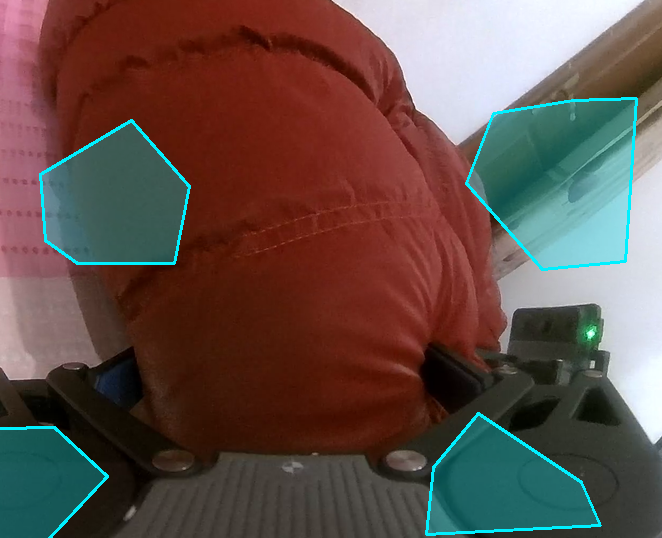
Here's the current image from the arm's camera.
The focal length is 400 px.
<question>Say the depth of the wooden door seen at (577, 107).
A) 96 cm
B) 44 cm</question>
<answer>A) 96 cm</answer>
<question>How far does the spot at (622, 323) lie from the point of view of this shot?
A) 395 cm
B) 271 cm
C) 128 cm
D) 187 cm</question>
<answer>C) 128 cm</answer>
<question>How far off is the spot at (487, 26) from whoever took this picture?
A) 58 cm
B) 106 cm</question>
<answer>A) 58 cm</answer>
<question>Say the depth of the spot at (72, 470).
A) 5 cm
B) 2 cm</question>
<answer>A) 5 cm</answer>
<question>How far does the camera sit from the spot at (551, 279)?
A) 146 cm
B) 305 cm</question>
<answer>A) 146 cm</answer>
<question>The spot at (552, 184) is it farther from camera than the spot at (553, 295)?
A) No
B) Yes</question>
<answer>A) No</answer>
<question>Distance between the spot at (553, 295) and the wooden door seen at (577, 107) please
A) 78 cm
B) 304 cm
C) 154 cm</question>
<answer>A) 78 cm</answer>
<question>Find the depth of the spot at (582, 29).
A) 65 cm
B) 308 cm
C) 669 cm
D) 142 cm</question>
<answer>A) 65 cm</answer>
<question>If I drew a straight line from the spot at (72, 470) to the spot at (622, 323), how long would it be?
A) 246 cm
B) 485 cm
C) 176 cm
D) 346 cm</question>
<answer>C) 176 cm</answer>
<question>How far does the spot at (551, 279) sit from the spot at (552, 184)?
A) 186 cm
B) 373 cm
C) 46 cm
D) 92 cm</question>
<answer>C) 46 cm</answer>
